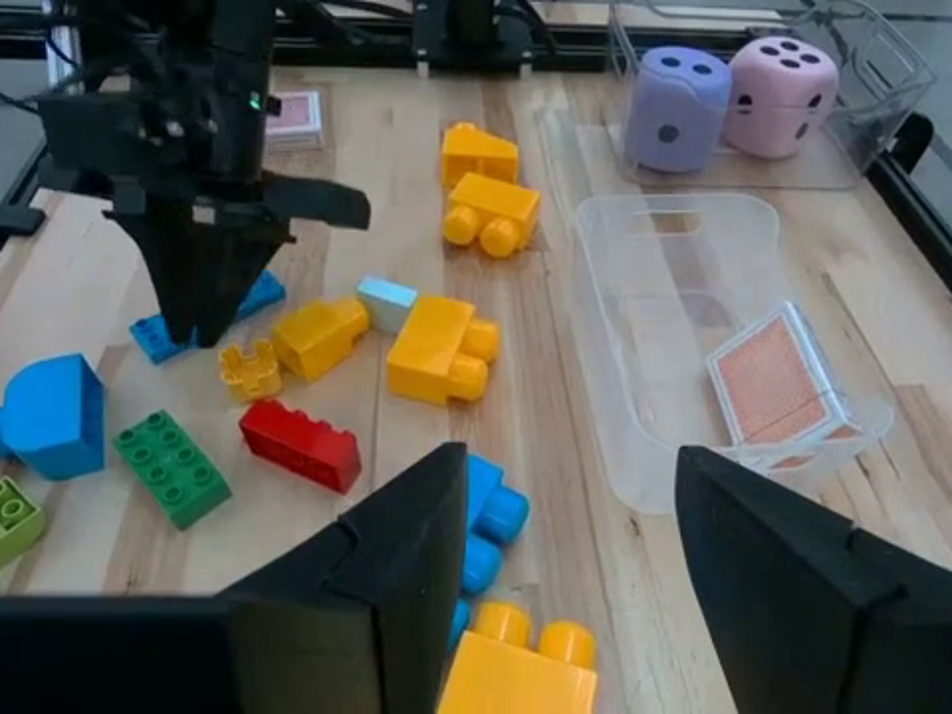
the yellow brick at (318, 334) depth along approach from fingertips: 0.283m
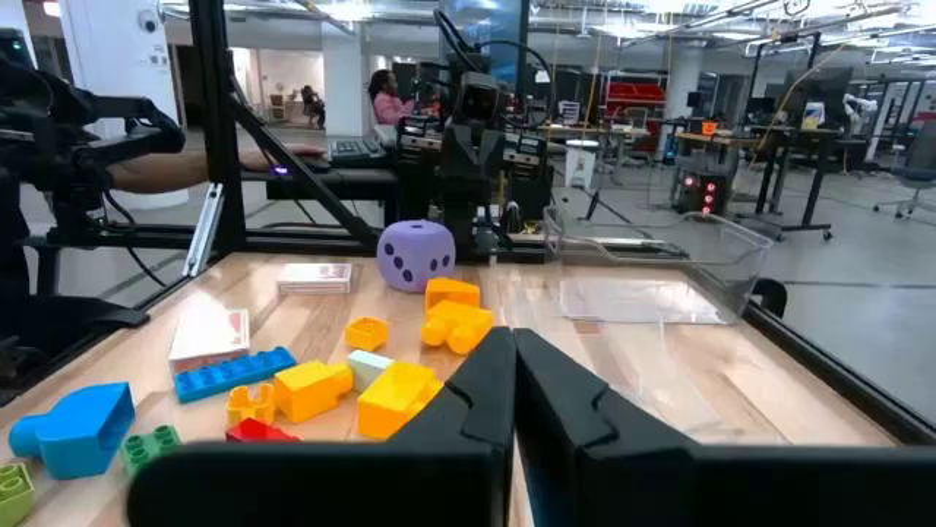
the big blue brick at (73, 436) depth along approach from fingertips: 0.149m
